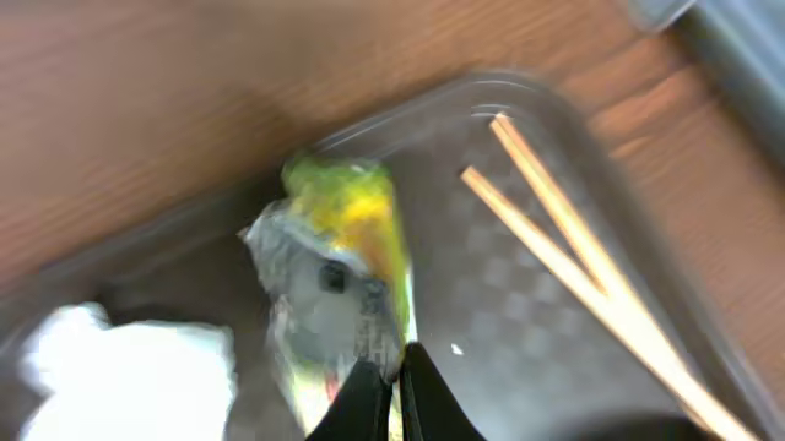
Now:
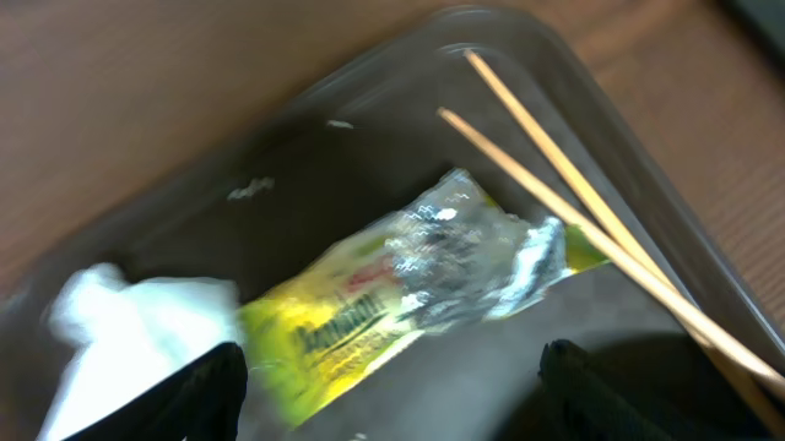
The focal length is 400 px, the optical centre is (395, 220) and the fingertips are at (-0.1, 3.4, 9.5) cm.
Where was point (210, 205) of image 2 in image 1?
[210, 241]
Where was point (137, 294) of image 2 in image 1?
[124, 339]
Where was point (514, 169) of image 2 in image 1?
[528, 235]
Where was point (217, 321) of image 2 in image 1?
[211, 373]
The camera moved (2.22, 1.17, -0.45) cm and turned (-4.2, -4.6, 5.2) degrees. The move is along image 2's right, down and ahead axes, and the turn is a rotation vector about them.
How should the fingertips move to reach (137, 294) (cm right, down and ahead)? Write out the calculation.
Match in image 1: (124, 339)
Lens distortion: small
Corrected for the turn = (124, 339) rotated by (4.2, 4.6, -5.2) degrees = (183, 324)
Parallax in x = 183 - 137 = 46 px
Pixels from centre = 183 - 395 = -212 px
Depth = (focal length · move right - pixels from centre · move ahead) / parallax = (400 · 2.22 - (-212) · (-0.45)) / 46 = (888 - 95.4) / 46 = 792.6 / 46 = 17.2 cm
Right of the camera = (x - centre x) · depth / focal length = (137 - 395) · 17.2 / 400 = -11.1 cm
Down from the camera = (y - centre y) · depth / focal length = (294 - 220) · 17.2 / 400 = 3.2 cm
From the fingertips = (right, down, depth) - fingertips = (-11.1, 3.2, 17.2) - (-0.1, 3.4, 9.5) = (-11.0, -0.2, 7.7) cm
Would closing now pinch that exact spot? no
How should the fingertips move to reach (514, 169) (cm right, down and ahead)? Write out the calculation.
Match in image 1: (528, 235)
Lens distortion: small
Corrected for the turn = (528, 235) rotated by (4.2, 4.6, -5.2) degrees = (564, 192)
Parallax in x = 564 - 514 = 50 px
Pixels from centre = 564 - 395 = 169 px
Depth = (focal length · move right - pixels from centre · move ahead) / parallax = (400 · 2.22 - 169 · (-0.45)) / 50 = (888 - (-76.05)) / 50 = 964.05 / 50 = 19.3 cm
Right of the camera = (x - centre x) · depth / focal length = (514 - 395) · 19.3 / 400 = 5.7 cm
Down from the camera = (y - centre y) · depth / focal length = (169 - 220) · 19.3 / 400 = -2.5 cm
From the fingertips = (right, down, depth) - fingertips = (5.7, -2.5, 19.3) - (-0.1, 3.4, 9.5) = (5.8, -5.9, 9.8) cm
Would closing now pinch that exact spot? no
